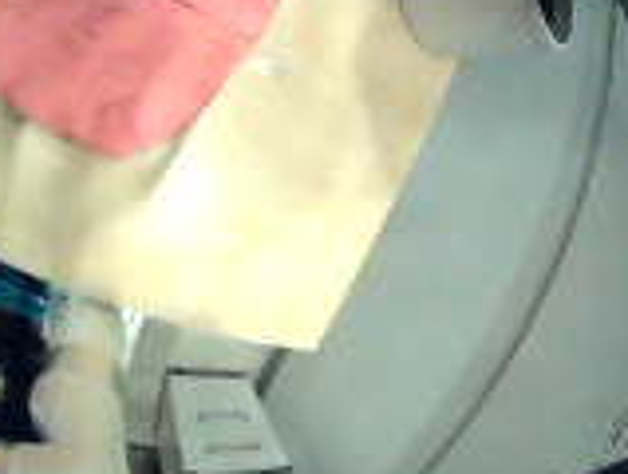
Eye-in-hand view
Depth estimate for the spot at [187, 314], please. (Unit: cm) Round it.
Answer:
38 cm
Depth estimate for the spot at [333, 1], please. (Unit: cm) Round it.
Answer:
32 cm
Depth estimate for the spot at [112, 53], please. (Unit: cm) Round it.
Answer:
24 cm
